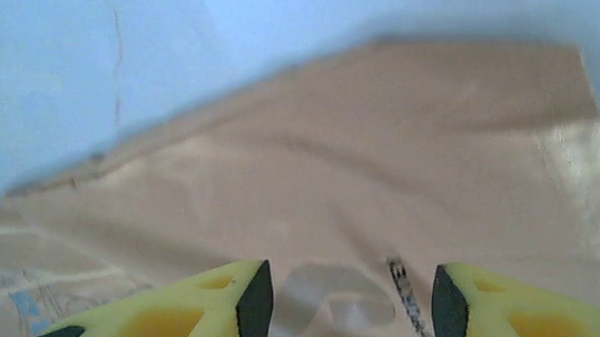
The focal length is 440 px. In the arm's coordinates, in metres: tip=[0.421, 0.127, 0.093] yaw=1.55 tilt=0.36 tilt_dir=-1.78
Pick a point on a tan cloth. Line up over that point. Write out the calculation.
Tan cloth: at (415, 148)
Spot straight below the gripper: (424, 141)
Offset right in the picture: about -0.003 m
Offset up in the picture: about -0.003 m
Picture right, in the arm's axes = (cos(yaw), sin(yaw)) = (cos(1.55), sin(1.55)) = (0.021, 1.000)
Picture up, in the arm's axes = (-sin(yaw), cos(yaw)) = (-1.000, 0.021)
Move = offset right * picture right + offset up * picture up = -0.003 * (0.021, 1.000) + (-0.003) * (-1.000, 0.021) = (0.003, -0.003) m
New position = tip + move = (0.421, 0.127) + (0.003, -0.003) = (0.424, 0.124) m
Distance to move = sqrt(0.003^2 + (-0.003)^2) = 0.004 m
Lined up before moving (within 0.02 m)? 0.004 < 0.02, so yes
